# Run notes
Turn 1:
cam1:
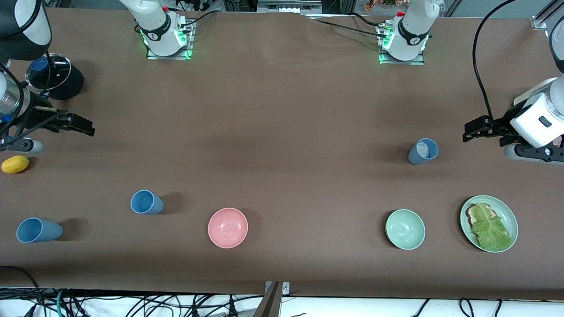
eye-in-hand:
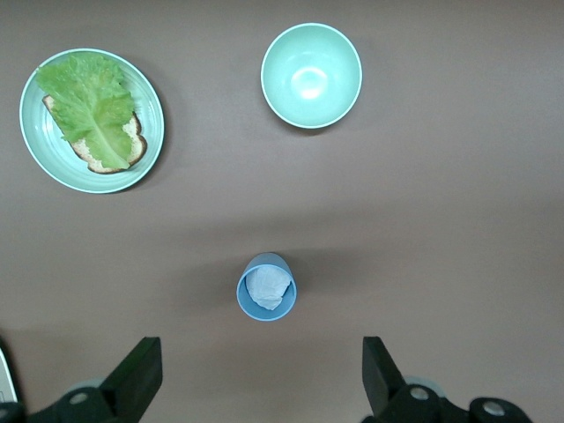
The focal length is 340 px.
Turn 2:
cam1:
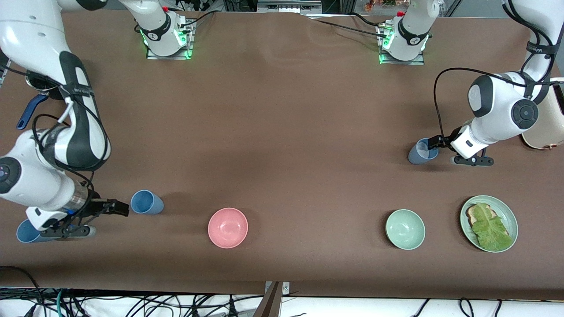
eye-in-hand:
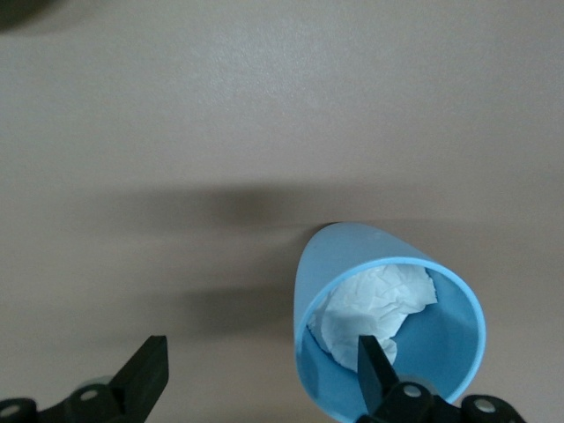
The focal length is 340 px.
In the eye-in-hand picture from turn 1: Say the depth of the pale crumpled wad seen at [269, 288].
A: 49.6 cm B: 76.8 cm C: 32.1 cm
A
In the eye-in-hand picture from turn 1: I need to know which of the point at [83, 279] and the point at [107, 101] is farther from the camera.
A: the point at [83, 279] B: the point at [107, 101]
A
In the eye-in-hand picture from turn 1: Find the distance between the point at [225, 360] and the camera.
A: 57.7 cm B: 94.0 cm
A
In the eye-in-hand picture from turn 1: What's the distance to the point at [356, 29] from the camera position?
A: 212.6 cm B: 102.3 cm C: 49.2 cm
C
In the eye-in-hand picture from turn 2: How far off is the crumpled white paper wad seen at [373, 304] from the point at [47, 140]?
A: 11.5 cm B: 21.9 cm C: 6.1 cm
B
